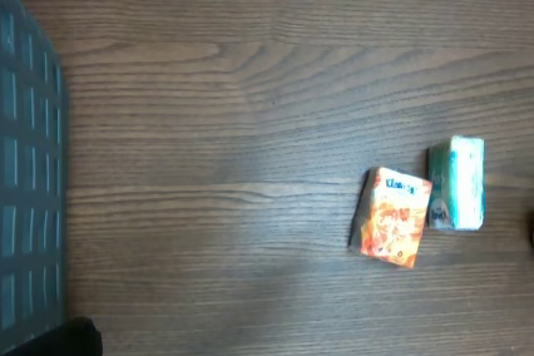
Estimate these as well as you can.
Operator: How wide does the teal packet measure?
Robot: I'd put it at 3.9 centimeters.
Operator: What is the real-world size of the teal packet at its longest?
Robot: I'd guess 7.4 centimeters.
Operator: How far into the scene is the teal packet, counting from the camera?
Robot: 32.4 centimeters.
